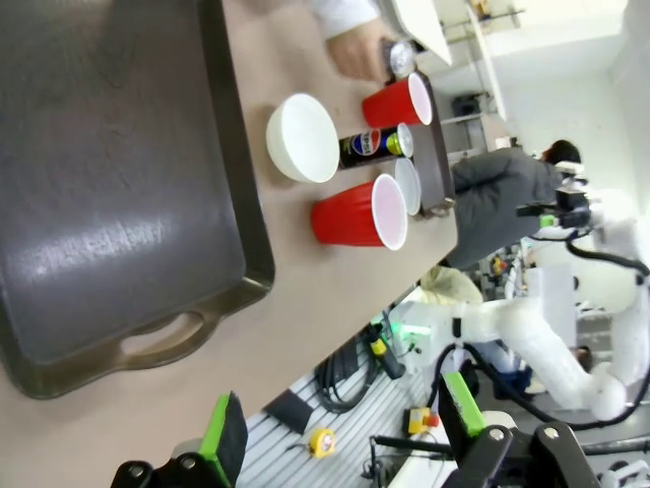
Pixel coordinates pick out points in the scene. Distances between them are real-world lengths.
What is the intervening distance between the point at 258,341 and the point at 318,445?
0.403 meters

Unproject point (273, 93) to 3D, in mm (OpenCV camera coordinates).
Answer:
(-59, -215, 466)

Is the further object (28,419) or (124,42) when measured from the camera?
(124,42)

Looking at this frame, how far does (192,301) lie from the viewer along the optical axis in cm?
35.9

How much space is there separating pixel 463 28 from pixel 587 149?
201.7 centimetres

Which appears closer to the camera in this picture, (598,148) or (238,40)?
(238,40)

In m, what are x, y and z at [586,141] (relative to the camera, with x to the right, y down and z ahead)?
(3.182, -1.299, 3.390)

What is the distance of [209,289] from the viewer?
0.379 meters

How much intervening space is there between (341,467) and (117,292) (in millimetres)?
710

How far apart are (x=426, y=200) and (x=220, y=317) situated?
0.635 meters

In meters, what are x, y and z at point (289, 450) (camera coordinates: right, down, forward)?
(-0.054, 0.393, 0.655)

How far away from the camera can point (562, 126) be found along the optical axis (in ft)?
11.583

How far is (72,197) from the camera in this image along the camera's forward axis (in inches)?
10.07

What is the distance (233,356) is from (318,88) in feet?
1.351

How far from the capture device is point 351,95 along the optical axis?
2.018 ft

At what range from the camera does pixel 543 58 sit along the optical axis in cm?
303.8

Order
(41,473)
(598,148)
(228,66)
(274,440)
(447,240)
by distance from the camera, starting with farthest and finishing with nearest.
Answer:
(598,148)
(447,240)
(274,440)
(228,66)
(41,473)

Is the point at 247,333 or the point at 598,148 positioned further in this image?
the point at 598,148

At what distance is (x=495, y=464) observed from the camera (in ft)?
0.248

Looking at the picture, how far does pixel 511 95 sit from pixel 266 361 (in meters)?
4.660

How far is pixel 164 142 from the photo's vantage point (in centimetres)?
33.9

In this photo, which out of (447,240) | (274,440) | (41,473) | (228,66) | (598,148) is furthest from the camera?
(598,148)

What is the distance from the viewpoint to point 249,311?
16.44 inches
